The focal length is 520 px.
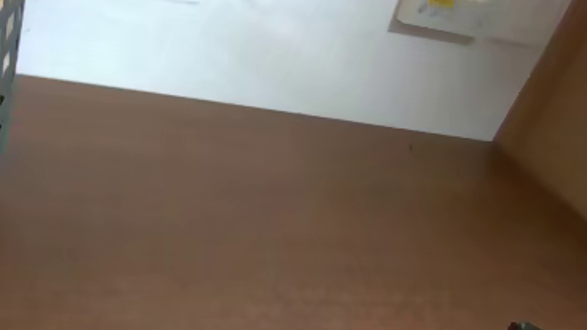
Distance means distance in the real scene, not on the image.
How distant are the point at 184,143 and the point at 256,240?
0.512 ft

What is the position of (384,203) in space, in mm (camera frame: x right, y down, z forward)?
(90, 39, 528)

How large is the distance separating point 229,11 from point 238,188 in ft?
0.739

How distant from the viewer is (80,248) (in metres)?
0.345

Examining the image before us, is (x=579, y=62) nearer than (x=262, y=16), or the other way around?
(x=262, y=16)

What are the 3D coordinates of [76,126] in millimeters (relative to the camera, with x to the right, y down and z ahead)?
(-212, -38, 486)

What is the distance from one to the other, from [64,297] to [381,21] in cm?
48.7

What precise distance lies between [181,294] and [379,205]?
24.7 centimetres

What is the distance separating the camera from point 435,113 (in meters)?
0.733

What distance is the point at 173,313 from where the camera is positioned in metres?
0.321

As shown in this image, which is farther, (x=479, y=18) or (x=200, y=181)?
(x=479, y=18)

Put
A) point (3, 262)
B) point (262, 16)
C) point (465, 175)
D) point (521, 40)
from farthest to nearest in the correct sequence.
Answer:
1. point (521, 40)
2. point (465, 175)
3. point (262, 16)
4. point (3, 262)

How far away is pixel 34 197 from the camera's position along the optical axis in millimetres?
376

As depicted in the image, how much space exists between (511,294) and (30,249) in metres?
0.383

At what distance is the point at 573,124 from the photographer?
68.6cm

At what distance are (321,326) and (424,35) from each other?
43.9 cm

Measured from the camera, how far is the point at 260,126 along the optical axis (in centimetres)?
60.5

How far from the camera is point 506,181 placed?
2.204ft

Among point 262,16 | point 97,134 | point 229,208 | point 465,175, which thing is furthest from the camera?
point 465,175

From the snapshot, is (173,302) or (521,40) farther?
(521,40)

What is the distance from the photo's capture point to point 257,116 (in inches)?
24.60

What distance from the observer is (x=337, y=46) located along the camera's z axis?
2.099 ft

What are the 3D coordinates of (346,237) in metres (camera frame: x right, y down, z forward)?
(0.045, 0.063, 0.455)
